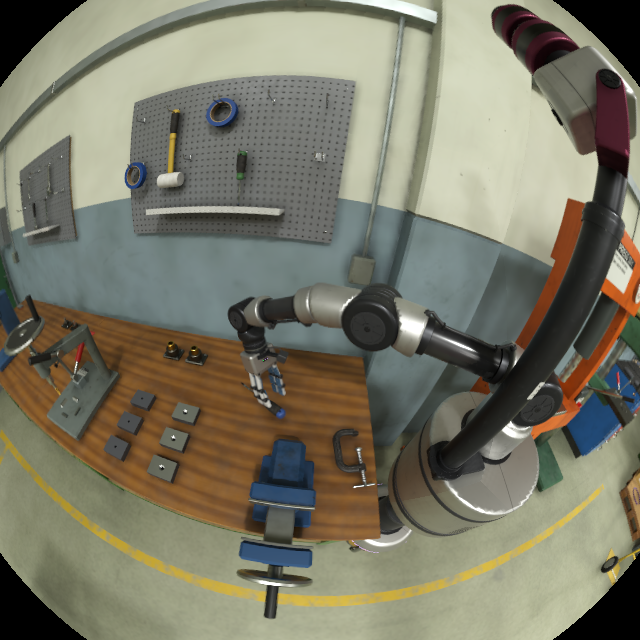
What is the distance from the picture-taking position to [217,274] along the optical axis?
3.116ft

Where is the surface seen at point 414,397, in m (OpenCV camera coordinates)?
(0.508, 0.417, 1.169)

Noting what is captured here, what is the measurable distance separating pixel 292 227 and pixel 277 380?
53.0 cm

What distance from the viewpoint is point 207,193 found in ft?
2.418

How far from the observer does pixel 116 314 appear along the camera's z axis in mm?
1098

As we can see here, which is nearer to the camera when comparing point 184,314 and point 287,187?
point 287,187

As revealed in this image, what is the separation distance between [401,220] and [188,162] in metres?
0.837

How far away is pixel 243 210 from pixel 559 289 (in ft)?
2.629

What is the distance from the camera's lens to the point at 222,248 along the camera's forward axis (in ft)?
2.902

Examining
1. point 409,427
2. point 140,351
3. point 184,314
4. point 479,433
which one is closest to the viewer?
point 479,433

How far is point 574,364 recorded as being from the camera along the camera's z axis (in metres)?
0.557

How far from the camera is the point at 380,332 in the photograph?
1.234ft

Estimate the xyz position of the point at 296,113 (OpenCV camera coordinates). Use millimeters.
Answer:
(-78, -684, 579)

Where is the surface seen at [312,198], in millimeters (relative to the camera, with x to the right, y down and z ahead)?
(-26, -421, 753)

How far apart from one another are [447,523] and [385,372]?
0.762 m

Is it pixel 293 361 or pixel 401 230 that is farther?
pixel 293 361

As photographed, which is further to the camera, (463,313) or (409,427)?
(409,427)

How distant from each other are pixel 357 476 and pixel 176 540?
1.207 meters

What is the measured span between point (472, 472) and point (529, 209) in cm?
107.1

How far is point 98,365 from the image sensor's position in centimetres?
57.0

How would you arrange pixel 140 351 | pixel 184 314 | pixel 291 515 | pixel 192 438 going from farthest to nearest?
pixel 184 314
pixel 140 351
pixel 192 438
pixel 291 515

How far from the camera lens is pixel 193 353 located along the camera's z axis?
2.618ft

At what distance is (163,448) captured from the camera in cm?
51.8
